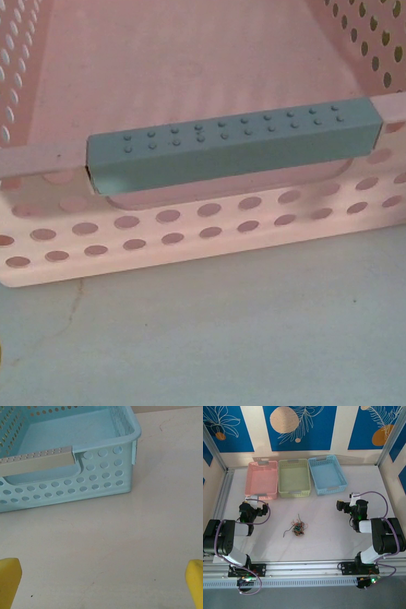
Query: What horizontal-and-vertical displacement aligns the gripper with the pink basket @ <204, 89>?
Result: left: 3 millimetres and up: 7 millimetres
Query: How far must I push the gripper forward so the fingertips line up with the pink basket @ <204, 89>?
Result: about 184 millimetres
